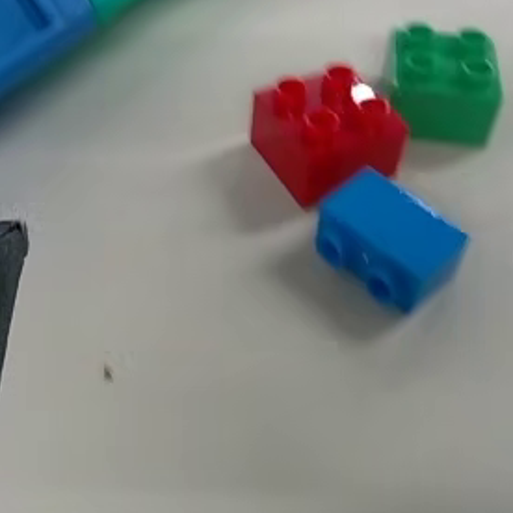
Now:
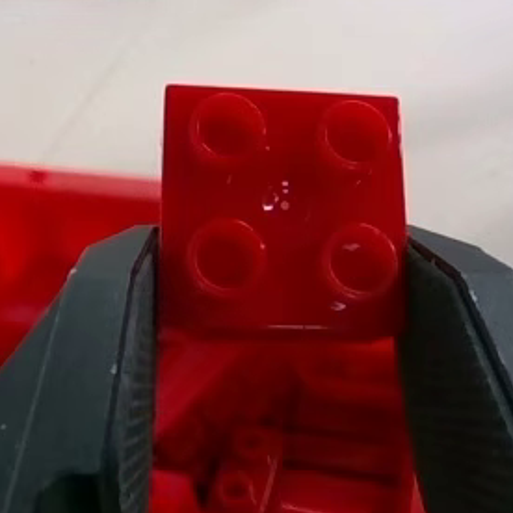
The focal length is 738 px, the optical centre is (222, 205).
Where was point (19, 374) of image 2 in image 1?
on the gripper
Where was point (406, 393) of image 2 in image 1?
on the gripper
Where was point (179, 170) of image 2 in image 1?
moved
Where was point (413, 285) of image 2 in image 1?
on the gripper
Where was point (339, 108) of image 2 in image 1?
moved
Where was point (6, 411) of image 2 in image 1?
on the gripper
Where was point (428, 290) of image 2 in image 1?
on the gripper
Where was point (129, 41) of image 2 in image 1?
out of view
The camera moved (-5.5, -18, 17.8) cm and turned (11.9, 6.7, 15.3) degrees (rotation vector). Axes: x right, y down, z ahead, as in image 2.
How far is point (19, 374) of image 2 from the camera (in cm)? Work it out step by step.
Match in image 1: it moves with the camera, so can't triangulate
Depth by eye ≈ 6.6 cm
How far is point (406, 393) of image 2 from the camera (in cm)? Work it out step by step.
Match in image 1: it moves with the camera, so can't triangulate
Depth by eye ≈ 9.1 cm
